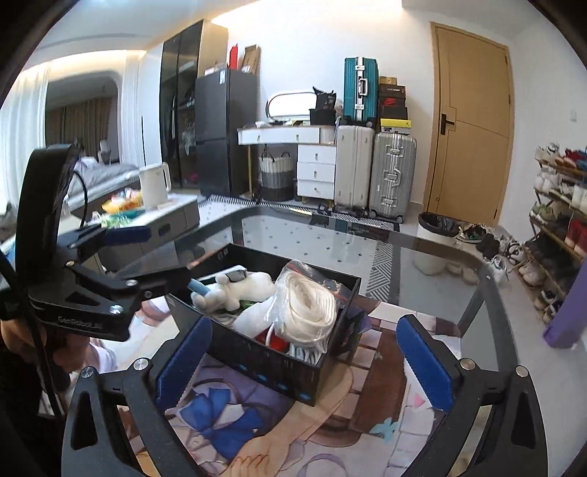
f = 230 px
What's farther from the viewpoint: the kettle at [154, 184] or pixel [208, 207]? pixel [208, 207]
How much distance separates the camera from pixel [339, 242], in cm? 49.8 centimetres
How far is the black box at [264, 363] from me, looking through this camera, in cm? 16.5 centimetres
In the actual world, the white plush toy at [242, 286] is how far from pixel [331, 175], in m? 1.787 metres
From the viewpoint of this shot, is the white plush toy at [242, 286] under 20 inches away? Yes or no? yes
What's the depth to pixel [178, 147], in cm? 232.2 centimetres
